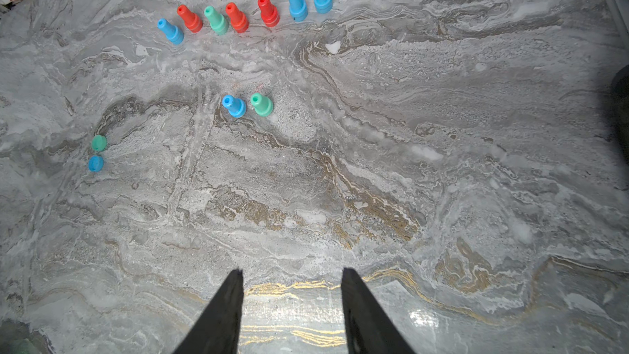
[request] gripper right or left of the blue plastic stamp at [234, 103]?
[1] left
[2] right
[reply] 2
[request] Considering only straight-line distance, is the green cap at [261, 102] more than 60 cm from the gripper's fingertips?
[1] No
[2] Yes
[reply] 1
